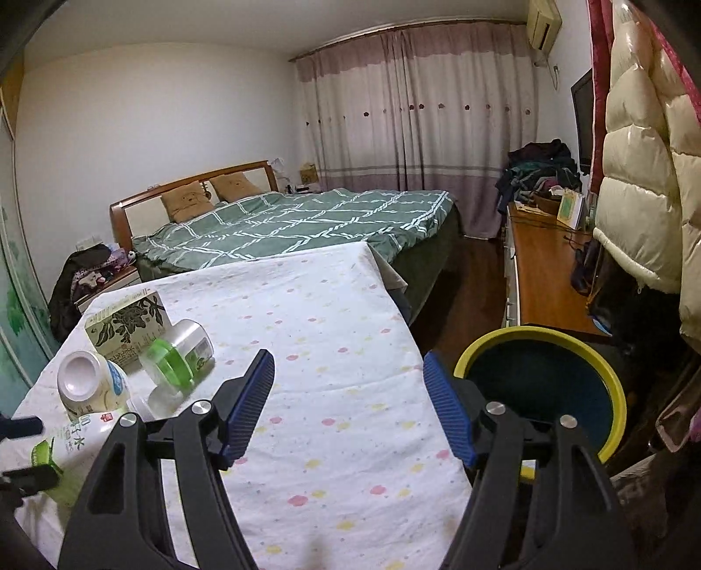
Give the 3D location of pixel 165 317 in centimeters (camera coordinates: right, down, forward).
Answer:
(-23.7, 3.9, 29.2)

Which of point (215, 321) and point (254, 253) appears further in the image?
point (254, 253)

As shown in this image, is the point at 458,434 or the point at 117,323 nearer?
the point at 458,434

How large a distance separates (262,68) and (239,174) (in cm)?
156.6

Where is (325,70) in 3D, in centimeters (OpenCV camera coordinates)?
(-28.6, -272.8, 258.7)

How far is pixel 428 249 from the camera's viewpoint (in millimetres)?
1321

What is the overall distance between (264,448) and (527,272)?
86.9 centimetres

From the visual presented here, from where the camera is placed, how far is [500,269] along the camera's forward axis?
2070 mm

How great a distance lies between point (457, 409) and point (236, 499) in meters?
0.16

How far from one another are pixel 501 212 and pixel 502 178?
0.32 meters

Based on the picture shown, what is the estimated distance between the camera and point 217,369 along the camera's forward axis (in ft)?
0.81

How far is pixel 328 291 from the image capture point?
1.198 feet

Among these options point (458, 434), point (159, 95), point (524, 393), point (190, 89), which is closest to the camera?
point (458, 434)

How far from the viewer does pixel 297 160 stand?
3315mm

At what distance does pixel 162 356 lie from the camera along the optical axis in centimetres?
20.4

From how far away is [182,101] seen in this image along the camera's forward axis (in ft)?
5.92

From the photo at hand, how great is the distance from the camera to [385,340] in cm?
26.8

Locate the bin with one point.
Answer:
(609, 382)
